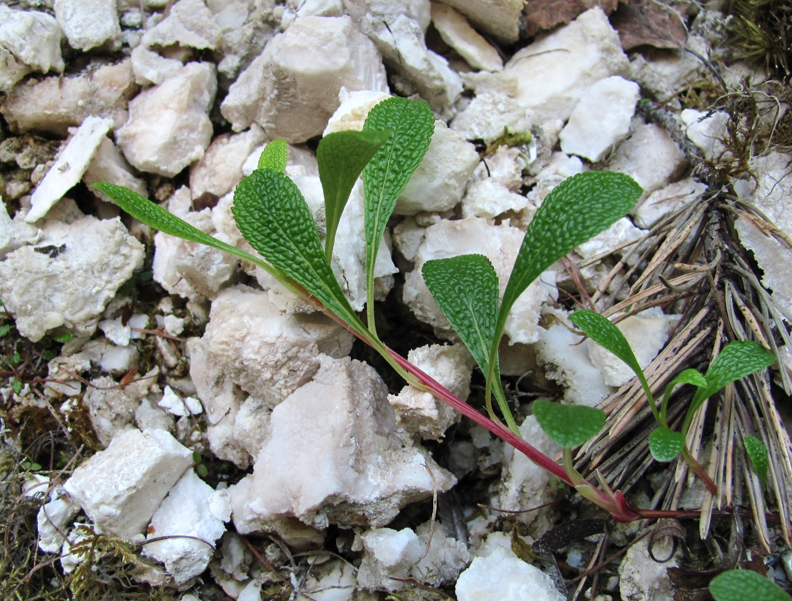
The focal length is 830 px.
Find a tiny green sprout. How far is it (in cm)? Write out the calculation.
Pixel: (704, 384)
Endpoints: (569, 319), (709, 396)
Size in the image = sqrt((709 - 569)^2 + (396 - 319)^2) = 160 px
Real size: about 2.8 cm
Depth = focal length * real size / size in the image = 830 * 2.8 / 160 = 14.5 cm
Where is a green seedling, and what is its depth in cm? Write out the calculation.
Pixel: (446, 280)
Endpoints: (93, 185), (636, 514)
Size in the image = sqrt((636 - 93)^2 + (514 - 185)^2) = 635 px
Real size: about 12.2 cm
Depth = focal length * real size / size in the image = 830 * 12.2 / 635 = 15.9 cm
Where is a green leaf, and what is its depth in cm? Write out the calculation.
Pixel: (391, 168)
Endpoints: (369, 325), (407, 98)
Size in the image = sqrt((407 - 369)^2 + (325 - 98)^2) = 230 px
Real size: about 4.6 cm
Depth = focal length * real size / size in the image = 830 * 4.6 / 230 = 16.6 cm
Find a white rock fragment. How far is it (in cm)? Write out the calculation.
Pixel: (335, 458)
Endpoints: (232, 499), (397, 434)
Size in the image = sqrt((397 - 232)^2 + (499 - 434)^2) = 177 px
Real size: about 3.6 cm
Depth = focal length * real size / size in the image = 830 * 3.6 / 177 = 16.9 cm
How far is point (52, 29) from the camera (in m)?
0.20
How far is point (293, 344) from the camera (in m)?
0.17
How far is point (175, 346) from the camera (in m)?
0.20
